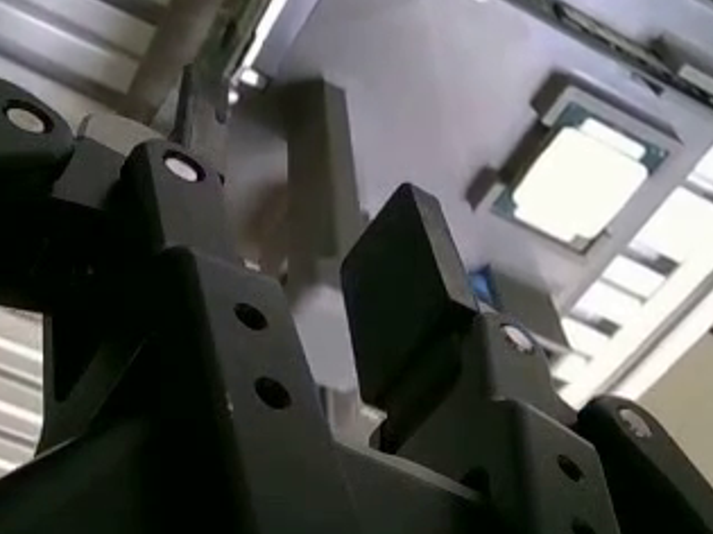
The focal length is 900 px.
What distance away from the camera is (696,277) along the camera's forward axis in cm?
41.5

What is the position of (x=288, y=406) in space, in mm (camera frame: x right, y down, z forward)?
(-6, 12, 79)

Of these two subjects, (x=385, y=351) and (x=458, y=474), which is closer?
(x=458, y=474)

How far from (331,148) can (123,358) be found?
0.676 ft

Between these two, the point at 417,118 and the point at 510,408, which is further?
the point at 417,118

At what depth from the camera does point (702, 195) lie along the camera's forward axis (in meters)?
0.390

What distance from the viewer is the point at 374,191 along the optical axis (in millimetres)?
367

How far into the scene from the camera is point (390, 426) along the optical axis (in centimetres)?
13.0

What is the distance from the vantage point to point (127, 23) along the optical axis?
1.062ft

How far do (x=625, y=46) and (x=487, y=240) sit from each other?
9.9cm

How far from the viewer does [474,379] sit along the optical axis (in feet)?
0.386

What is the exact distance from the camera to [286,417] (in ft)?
0.253

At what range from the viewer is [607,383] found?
1.476 ft

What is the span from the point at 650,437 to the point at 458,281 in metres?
0.034

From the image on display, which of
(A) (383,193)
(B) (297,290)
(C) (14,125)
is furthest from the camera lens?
(A) (383,193)

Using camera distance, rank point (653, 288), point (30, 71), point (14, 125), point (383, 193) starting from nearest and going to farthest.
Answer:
point (14, 125), point (30, 71), point (383, 193), point (653, 288)

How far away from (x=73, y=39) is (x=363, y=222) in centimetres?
14.4

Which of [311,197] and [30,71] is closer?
[311,197]

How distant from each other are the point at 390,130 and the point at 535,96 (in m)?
0.057

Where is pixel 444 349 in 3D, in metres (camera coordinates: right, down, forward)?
(0.012, 0.011, 0.128)

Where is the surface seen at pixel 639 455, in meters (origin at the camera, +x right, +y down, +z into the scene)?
(0.033, 0.022, 0.112)

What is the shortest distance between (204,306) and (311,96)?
26.3 centimetres

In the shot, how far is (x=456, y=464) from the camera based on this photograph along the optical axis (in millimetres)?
106
